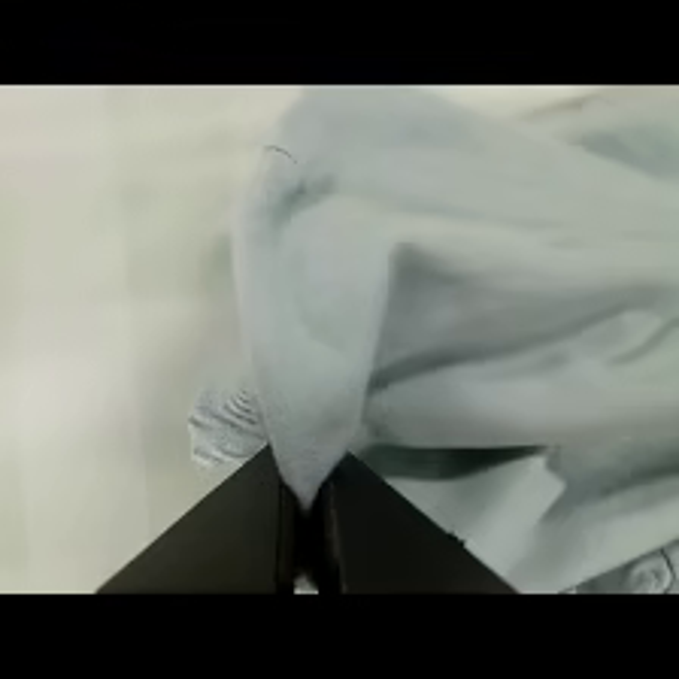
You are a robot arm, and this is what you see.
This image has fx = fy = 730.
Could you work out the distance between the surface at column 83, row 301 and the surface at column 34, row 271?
18 millimetres.
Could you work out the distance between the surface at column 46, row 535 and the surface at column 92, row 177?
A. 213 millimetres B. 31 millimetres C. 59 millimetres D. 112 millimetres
D
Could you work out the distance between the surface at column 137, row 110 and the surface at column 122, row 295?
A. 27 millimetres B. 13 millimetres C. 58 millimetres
C
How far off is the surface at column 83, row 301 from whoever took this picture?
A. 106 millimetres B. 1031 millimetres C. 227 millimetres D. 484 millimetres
C
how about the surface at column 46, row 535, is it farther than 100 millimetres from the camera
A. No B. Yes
B
